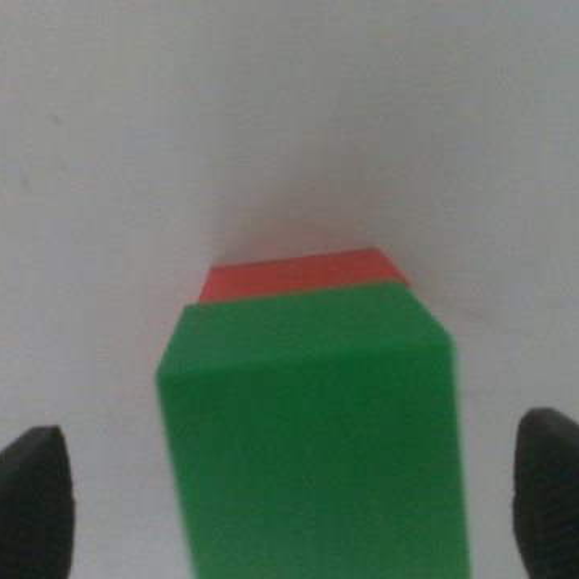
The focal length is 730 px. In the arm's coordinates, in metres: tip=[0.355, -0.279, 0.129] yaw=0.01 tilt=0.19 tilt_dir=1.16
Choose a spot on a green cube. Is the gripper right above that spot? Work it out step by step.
Green cube: at (316, 435)
Going straight down, the gripper lands at: (297, 468)
Gap right in the image ≈ 0.003 m
Gap up in the image ≈ 0.006 m
Image right, in the arm's axes = (cos(yaw), sin(yaw)) = (cos(0.01), sin(0.01)) = (1.000, 0.010)
Image up, in the arm's axes = (-sin(yaw), cos(yaw)) = (-0.010, 1.000)
Move = gap right × image right + gap up × image up = 0.003 × (1.000, 0.010) + 0.006 × (-0.010, 1.000) = (0.003, 0.006) m
New position = tip + move = (0.355, -0.279) + (0.003, 0.006) = (0.358, -0.273) m
Distance to move = √(0.003² + 0.006²) = 0.007 m
Lined up (within 0.02 m)? 0.007 < 0.02, so yes
